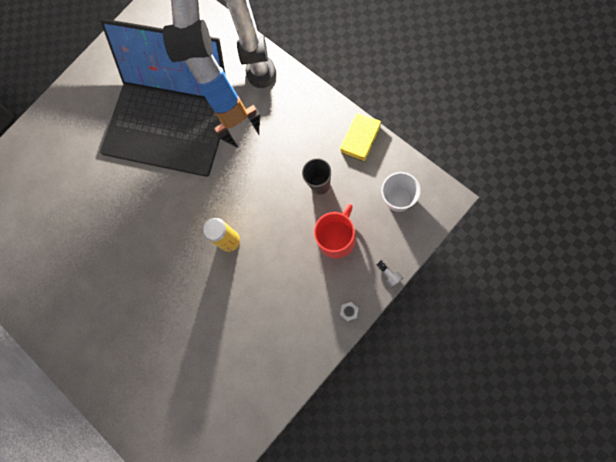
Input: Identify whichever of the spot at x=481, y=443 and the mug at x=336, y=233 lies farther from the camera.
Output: spot at x=481, y=443
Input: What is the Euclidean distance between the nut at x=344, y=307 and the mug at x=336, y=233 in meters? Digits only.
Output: 0.18
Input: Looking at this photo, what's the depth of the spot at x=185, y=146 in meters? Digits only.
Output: 1.31
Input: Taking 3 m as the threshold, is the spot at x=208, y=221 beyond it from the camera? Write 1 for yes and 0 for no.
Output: 0
